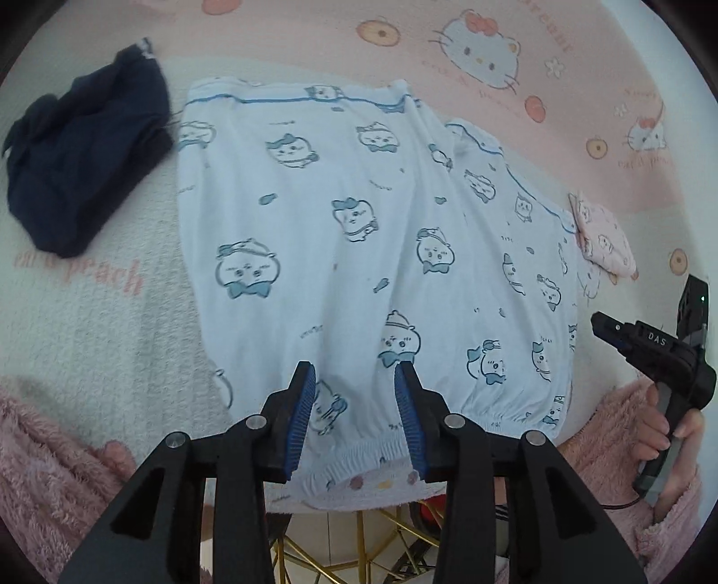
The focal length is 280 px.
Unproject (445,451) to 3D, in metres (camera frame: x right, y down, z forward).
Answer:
(0.024, 0.041, 0.064)

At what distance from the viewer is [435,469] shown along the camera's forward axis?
0.197 feet

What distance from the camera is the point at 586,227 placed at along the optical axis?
31.5 cm

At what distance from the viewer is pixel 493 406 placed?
0.627 ft

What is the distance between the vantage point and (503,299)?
216 millimetres

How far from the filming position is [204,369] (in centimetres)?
13.7

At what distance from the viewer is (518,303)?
0.716 feet

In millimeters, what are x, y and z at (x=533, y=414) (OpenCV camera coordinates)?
(168, 109, 207)

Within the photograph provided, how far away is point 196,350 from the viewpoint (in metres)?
0.14

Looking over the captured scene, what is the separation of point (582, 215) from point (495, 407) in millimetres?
358

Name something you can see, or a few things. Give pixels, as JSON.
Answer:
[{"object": "crumpled navy garment", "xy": [85, 157]}, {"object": "cloth-covered table", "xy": [90, 324]}]

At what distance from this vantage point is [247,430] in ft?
0.22
